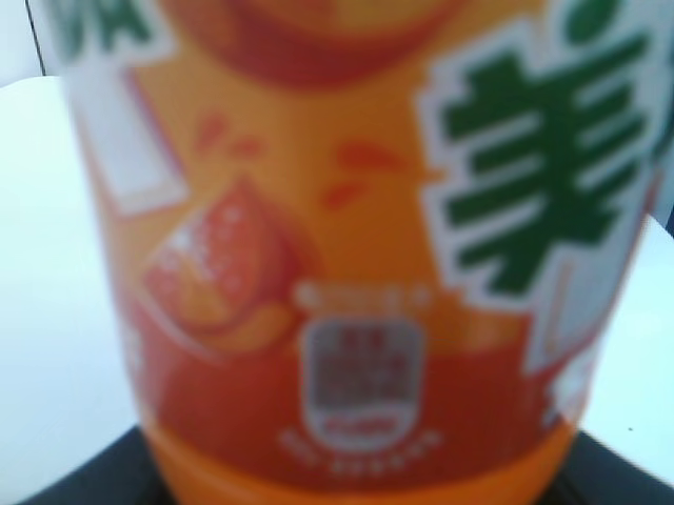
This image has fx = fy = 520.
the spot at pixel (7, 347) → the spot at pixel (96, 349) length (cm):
3.4
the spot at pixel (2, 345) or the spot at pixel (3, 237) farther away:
spot at pixel (3, 237)
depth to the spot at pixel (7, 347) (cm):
20.9
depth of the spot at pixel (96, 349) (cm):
21.2
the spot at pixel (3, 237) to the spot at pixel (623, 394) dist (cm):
28.5
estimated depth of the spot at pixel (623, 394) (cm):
19.3
